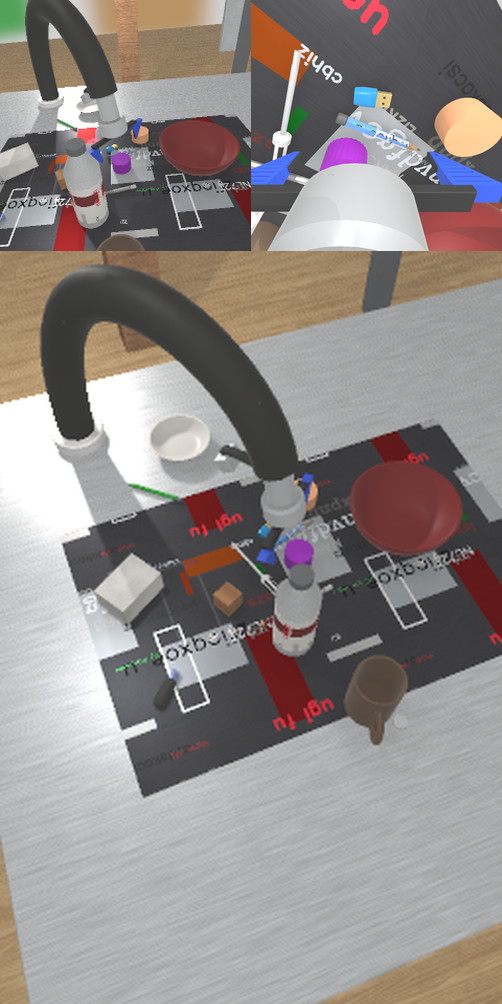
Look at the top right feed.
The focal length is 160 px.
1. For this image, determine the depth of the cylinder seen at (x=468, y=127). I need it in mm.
That's 120 millimetres.
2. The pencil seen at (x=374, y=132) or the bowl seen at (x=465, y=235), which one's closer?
The closer one is the pencil.
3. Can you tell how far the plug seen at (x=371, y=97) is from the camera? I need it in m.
0.120 metres.
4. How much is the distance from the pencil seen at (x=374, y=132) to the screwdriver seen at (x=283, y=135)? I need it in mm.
The distance is about 82 millimetres.
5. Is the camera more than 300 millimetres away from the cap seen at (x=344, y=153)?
No.
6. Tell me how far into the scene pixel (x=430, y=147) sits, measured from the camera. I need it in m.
0.165 metres, roughly.
